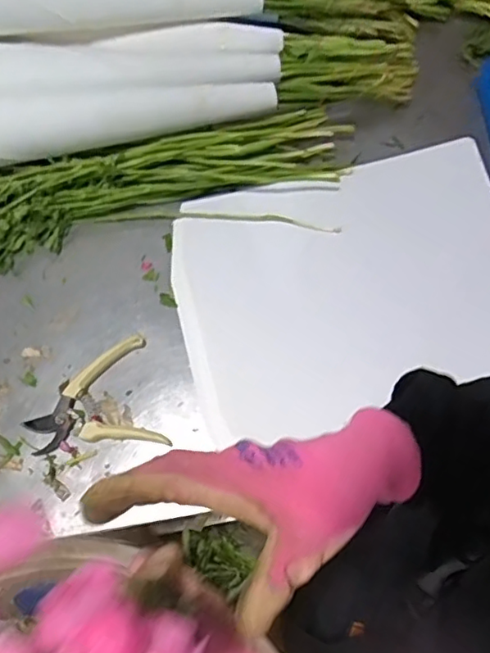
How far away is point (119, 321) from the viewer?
0.725 metres

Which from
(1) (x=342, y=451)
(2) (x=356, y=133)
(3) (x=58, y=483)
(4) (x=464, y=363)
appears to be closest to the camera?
(1) (x=342, y=451)

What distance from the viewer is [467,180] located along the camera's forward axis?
0.761m

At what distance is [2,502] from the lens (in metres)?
0.640

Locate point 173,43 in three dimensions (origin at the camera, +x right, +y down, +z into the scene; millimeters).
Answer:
(-87, -342, 811)

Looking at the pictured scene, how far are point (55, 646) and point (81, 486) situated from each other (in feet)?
1.588

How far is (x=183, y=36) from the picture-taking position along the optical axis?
0.814m

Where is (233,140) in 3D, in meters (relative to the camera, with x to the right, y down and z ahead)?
(-0.013, -0.222, 0.783)

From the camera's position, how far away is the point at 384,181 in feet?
2.544

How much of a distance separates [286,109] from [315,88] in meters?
0.062

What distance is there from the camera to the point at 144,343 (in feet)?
2.314

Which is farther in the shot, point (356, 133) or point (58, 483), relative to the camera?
point (356, 133)

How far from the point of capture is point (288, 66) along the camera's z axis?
2.711ft

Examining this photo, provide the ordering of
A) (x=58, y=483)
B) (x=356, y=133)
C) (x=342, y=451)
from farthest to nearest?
(x=356, y=133) > (x=58, y=483) > (x=342, y=451)

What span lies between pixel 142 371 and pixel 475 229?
17.42 inches

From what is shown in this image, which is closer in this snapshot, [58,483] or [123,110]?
[58,483]

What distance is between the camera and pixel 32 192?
754mm

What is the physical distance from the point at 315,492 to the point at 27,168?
2.018 feet

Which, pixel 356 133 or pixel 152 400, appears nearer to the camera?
pixel 152 400

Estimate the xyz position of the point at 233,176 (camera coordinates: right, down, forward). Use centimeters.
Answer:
(-1.3, -17.8, 77.6)

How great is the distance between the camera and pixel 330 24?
0.847 meters

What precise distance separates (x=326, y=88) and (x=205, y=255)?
0.269m

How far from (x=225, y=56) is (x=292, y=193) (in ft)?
0.647
